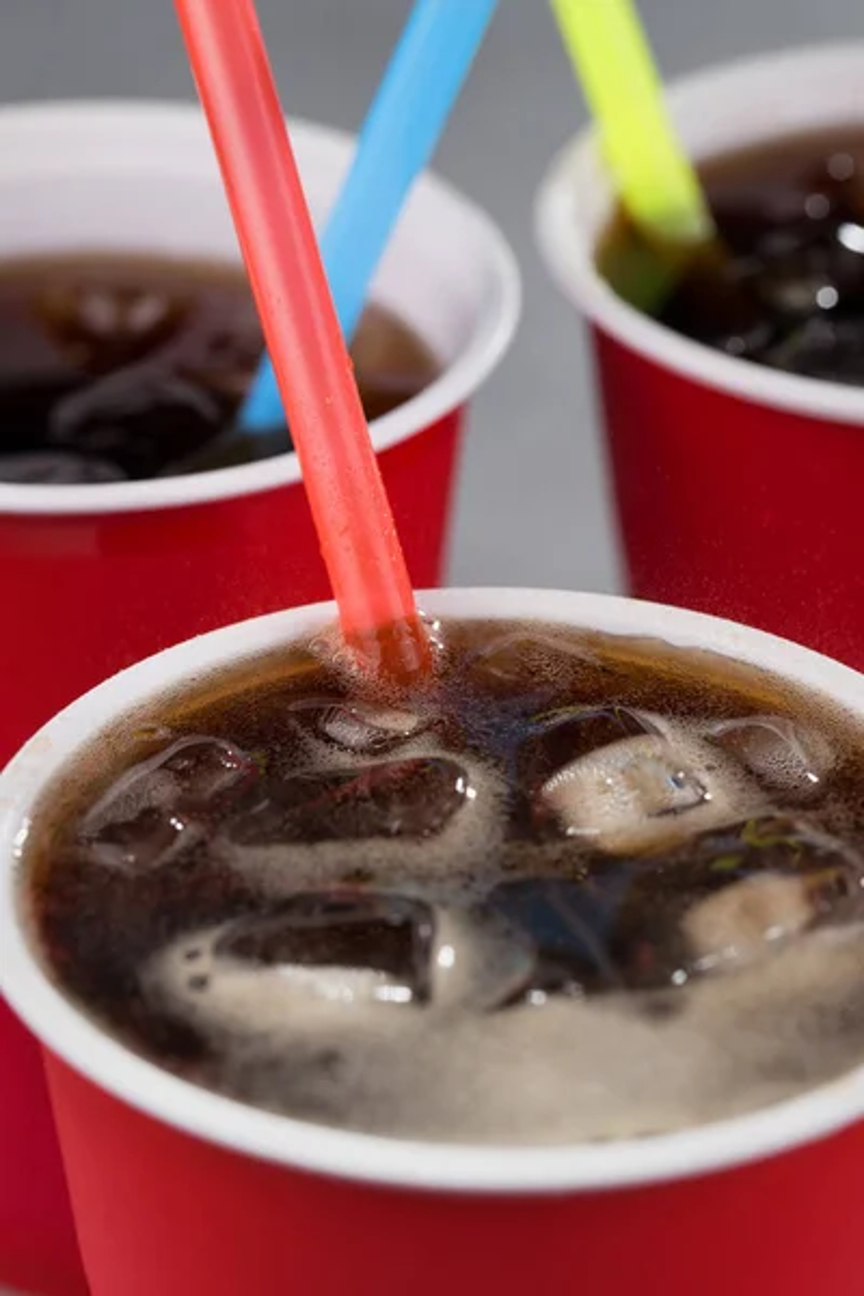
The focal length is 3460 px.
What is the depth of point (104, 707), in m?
0.36
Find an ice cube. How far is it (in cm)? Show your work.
Location: (301, 962)
Edge pixels: (145, 986), (433, 938)
Apparent span = sqrt((433 - 145)^2 + (986 - 938)^2) = 292 px
Real span ≈ 2.7 cm
Distance = focal length * real span / apparent span = 3460 * 2.7 / 292 = 32.0 cm
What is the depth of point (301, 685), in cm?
36.6
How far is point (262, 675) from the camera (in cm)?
36.7
